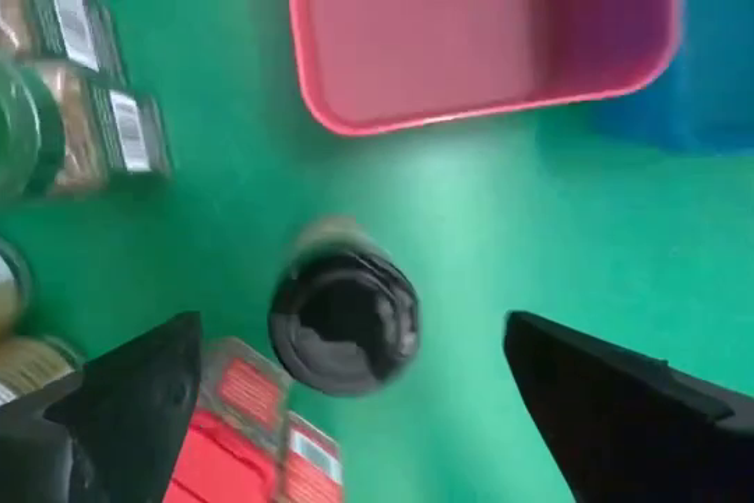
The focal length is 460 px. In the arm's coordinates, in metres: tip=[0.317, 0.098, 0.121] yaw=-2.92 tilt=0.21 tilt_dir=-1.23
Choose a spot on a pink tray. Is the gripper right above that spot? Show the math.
Pink tray: at (412, 63)
Where the gripper would land: (352, 313)
Gap right in the picture ≈ 0.031 m
Gap up in the picture ≈ 0.089 m
Picture right, in the arm's axes = (cos(yaw), sin(yaw)) = (cos(-2.92), sin(-2.92)) = (-0.976, -0.220)
Picture up, in the arm's axes = (-sin(yaw), cos(yaw)) = (0.220, -0.976)
Move = gap right × picture right + gap up × picture up = 0.031 × (-0.976, -0.220) + 0.089 × (0.220, -0.976) = (-0.011, -0.094) m
Target = tip + move = (0.317, 0.098) + (-0.011, -0.094) = (0.306, 0.004) m
Distance to move = √((-0.011)² + (-0.094)²) = 0.095 m
Lined up (within 0.02 m)? 0.095 ≥ 0.02, so no
